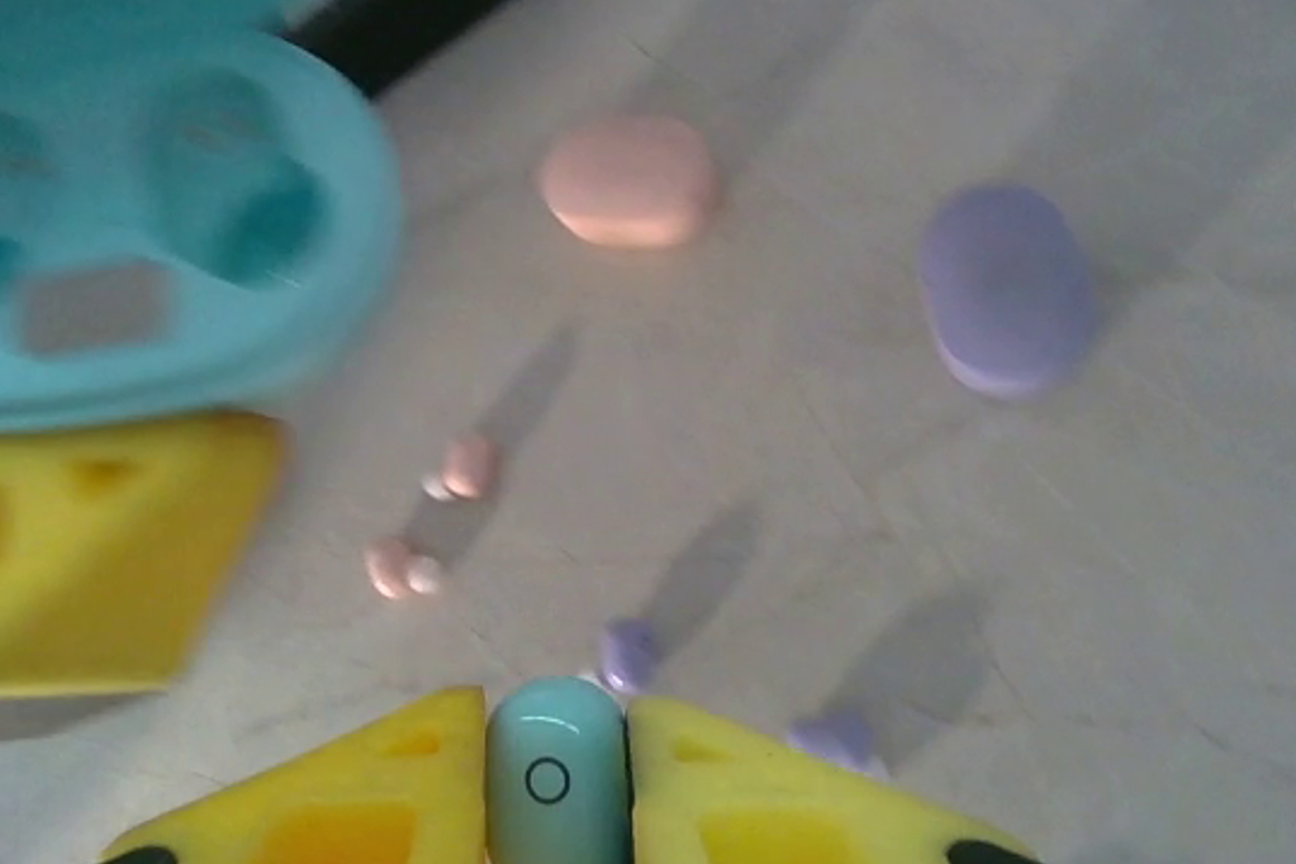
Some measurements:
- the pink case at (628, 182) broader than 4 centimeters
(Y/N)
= Y
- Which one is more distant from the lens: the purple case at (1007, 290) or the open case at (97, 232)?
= purple case
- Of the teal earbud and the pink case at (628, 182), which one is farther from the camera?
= pink case
